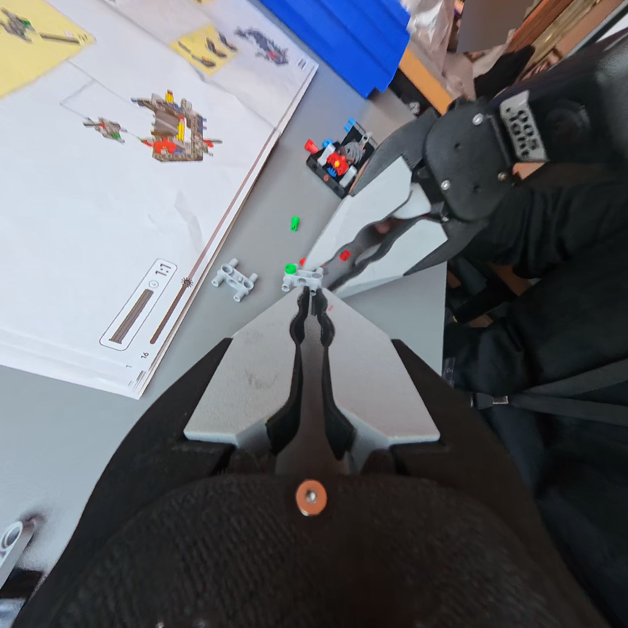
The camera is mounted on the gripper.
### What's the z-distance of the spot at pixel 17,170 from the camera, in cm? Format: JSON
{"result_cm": 13.3}

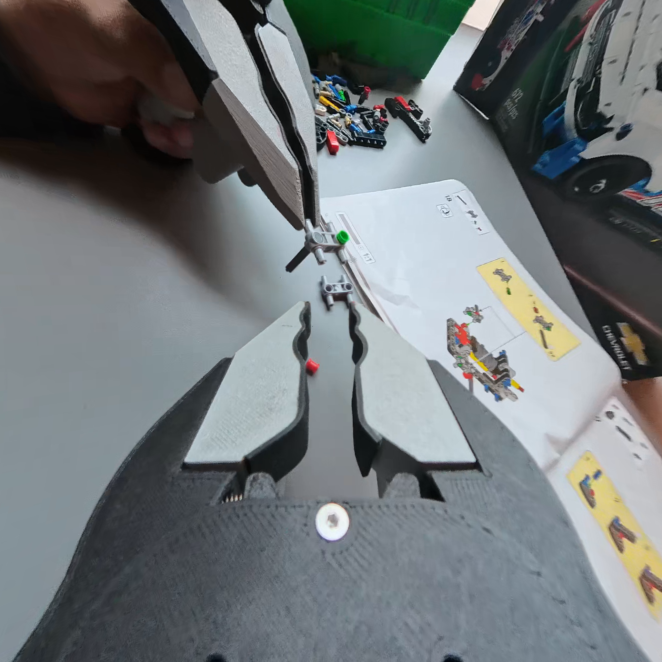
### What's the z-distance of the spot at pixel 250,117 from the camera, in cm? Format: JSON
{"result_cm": 11.7}

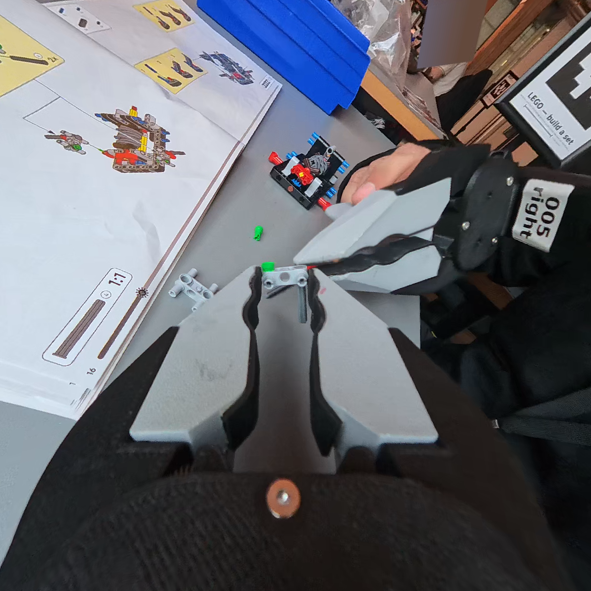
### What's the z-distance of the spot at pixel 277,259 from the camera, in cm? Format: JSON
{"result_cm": 24.0}

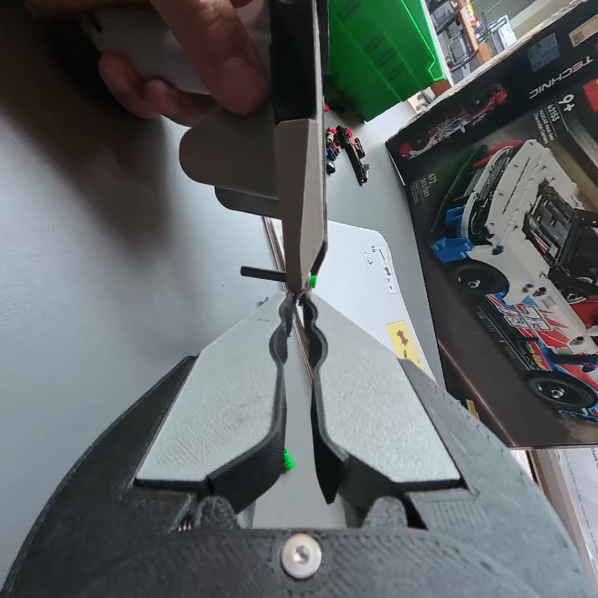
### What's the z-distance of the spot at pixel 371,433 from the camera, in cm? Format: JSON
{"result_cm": 7.1}

